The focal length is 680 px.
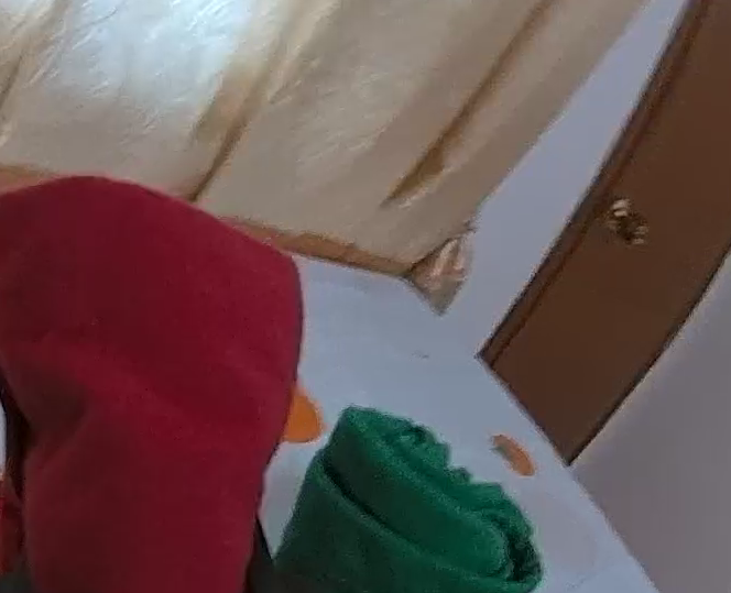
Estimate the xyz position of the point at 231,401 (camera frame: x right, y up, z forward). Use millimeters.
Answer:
(-18, -14, 91)

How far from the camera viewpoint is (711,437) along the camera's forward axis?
1.659 meters

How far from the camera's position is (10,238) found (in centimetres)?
9.0

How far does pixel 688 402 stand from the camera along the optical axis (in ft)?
5.631

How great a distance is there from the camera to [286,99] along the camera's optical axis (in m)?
0.530

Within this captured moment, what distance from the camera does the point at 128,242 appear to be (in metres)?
0.092

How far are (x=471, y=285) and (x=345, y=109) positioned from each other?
46.3 centimetres

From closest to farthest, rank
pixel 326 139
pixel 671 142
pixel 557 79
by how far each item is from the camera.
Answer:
pixel 326 139, pixel 557 79, pixel 671 142

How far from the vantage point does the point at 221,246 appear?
10.1 cm

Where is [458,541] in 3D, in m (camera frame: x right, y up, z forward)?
(0.023, -0.054, 0.145)

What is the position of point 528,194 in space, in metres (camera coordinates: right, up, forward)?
(0.233, 0.140, 0.914)

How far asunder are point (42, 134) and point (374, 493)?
1.316 ft

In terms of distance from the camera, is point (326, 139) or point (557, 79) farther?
point (557, 79)

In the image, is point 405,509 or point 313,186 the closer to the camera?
point 405,509

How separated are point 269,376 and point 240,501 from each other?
2.0 centimetres

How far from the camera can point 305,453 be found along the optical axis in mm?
394

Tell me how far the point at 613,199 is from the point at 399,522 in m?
1.022

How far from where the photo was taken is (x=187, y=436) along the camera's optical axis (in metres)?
0.084

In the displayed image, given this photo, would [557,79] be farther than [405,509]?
Yes

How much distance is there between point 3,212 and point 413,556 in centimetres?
11.1

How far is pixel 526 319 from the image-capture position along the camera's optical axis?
3.692 feet

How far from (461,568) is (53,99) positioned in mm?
417

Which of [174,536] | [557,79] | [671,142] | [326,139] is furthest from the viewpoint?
[671,142]
